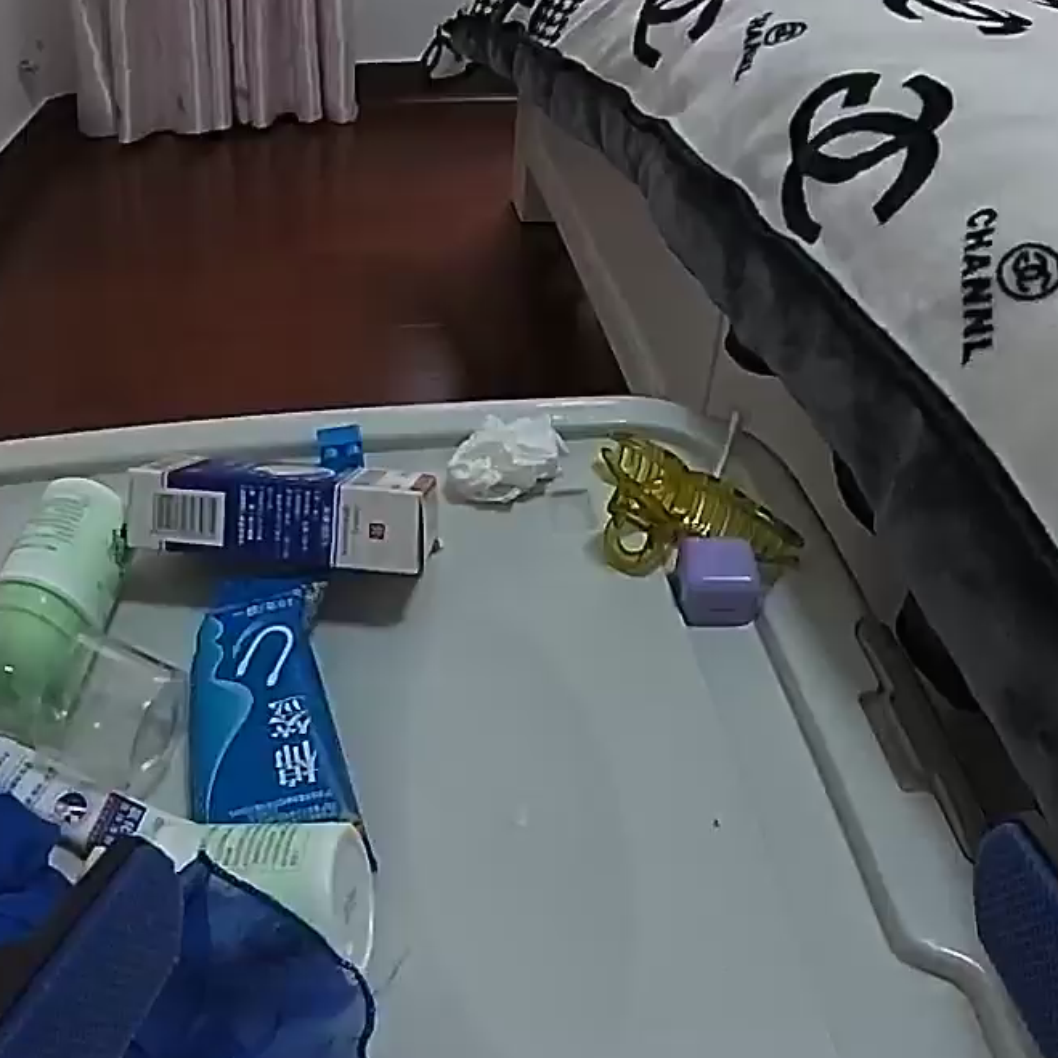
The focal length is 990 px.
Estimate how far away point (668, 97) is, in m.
0.556
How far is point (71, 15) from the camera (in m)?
1.491
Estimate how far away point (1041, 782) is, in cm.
27.9
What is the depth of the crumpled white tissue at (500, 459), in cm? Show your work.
Physical span ≈ 4.9 cm
Edge pixels: (449, 462), (564, 457)
Span in pixels = √((564 − 449)² + (462 − 457)²) = 115 px
Distance = focal length × physical span / span in pixels = 990 × 4.9 / 115 = 42.2 cm
